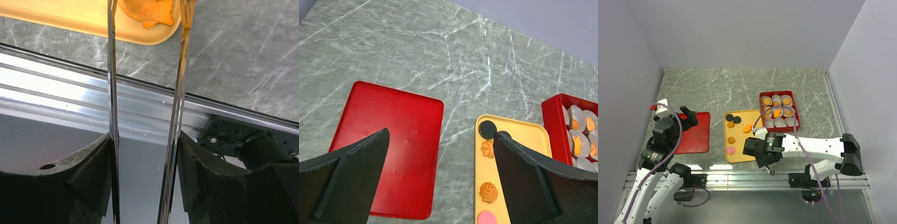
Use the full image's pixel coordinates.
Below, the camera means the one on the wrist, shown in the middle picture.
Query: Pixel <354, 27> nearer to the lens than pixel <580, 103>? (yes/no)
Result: Yes.
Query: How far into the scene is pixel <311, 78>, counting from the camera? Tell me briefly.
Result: Close to 14 inches.
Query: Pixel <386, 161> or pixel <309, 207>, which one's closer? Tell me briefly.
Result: pixel <309, 207>
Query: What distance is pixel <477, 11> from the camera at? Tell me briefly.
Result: 24 inches, roughly.
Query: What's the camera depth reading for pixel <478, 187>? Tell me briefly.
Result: Looks like 15 inches.
